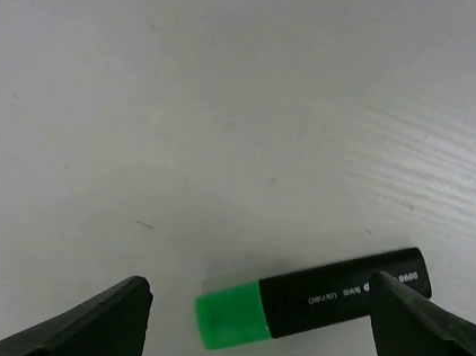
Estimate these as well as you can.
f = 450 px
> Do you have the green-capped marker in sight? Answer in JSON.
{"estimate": true}
